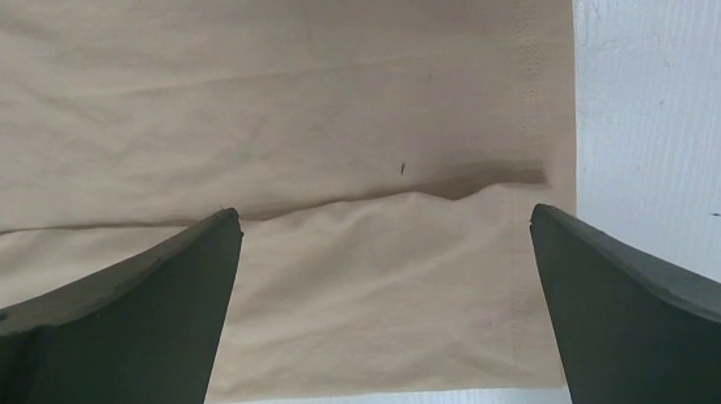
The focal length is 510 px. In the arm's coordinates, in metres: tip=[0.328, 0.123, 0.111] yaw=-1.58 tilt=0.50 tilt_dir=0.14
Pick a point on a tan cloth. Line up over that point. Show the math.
Tan cloth: pixel (263, 28)
Spot straight below the gripper: (404, 118)
Offset right in the picture: about -0.062 m
Offset up in the picture: about 0.042 m
Picture right, in the arm's axes = (cos(yaw), sin(yaw)) = (cos(-1.58), sin(-1.58)) = (-0.009, -1.000)
Picture up, in the arm's axes = (-sin(yaw), cos(yaw)) = (1.000, -0.009)
Move = offset right * picture right + offset up * picture up = -0.062 * (-0.009, -1.000) + 0.042 * (1.000, -0.009) = (0.043, 0.062) m
Target = tip + move = (0.328, 0.123) + (0.043, 0.062) = (0.371, 0.185) m
Distance to move = sqrt(0.043^2 + 0.062^2) = 0.075 m
Lined up already (within 0.02 m)? 0.075 >= 0.02, so no
